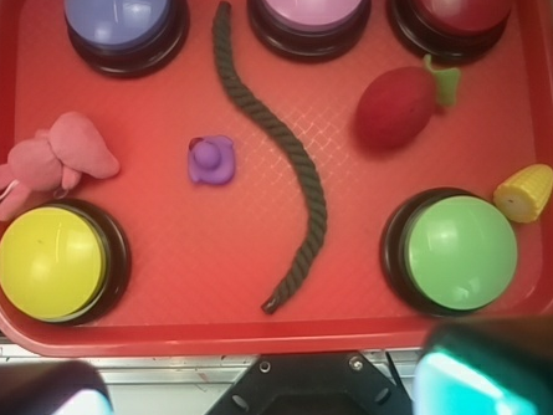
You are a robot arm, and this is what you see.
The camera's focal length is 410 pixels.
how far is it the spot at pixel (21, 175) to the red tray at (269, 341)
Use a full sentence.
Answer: The red tray at (269, 341) lies at a distance from the spot at pixel (21, 175) of about 19 cm.
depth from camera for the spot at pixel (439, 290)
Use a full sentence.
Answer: The spot at pixel (439, 290) appears at a camera distance of 25 cm.
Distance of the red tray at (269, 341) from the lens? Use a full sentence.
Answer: The red tray at (269, 341) appears at a camera distance of 26 cm.
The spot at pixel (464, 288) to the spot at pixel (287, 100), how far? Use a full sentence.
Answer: The direct distance between the spot at pixel (464, 288) and the spot at pixel (287, 100) works out to 17 cm.
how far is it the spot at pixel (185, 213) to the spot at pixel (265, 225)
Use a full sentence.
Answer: distance from the spot at pixel (185, 213) to the spot at pixel (265, 225) is roughly 6 cm
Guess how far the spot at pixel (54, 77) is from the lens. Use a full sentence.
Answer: Along the camera's viewing axis, the spot at pixel (54, 77) is 29 cm out.
